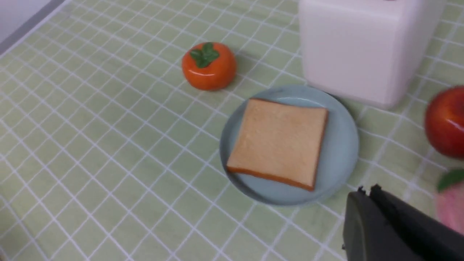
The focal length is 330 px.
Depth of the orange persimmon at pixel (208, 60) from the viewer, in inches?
About 20.7 inches.
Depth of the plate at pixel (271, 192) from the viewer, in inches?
About 17.2 inches.
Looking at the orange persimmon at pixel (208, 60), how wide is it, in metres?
About 0.087 metres.
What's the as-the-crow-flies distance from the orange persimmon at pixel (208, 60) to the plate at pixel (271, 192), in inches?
About 9.2 inches.
